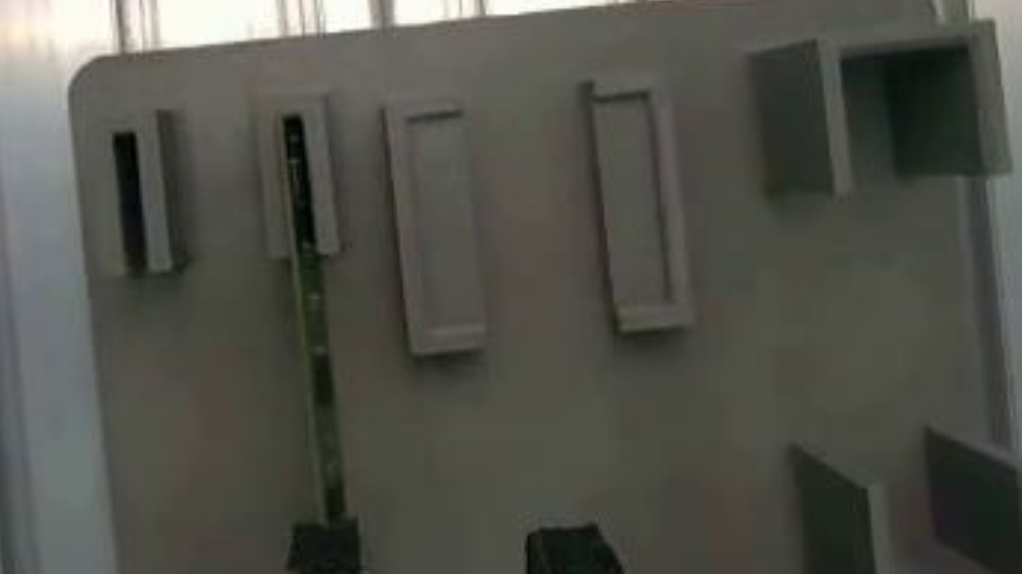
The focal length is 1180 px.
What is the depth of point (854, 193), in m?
0.28
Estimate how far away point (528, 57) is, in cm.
27.5
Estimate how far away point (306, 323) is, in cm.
25.5
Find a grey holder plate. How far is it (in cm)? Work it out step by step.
Location: (590, 323)
Edges: (110, 457), (983, 368)
Size in the image = √((983 - 110)² + (457 - 368)²) = 878 px
Physical size ≈ 20.7 cm
Distance = focal length × physical size / size in the image = 1180 × 20.7 / 878 = 27.8 cm
